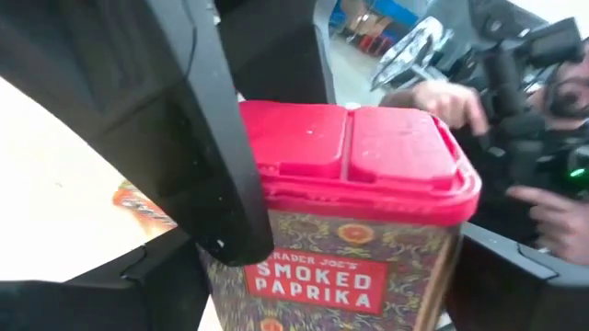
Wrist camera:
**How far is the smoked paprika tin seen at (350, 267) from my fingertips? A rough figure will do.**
Around 0.04 m to the smoked paprika tin seen at (350, 267).

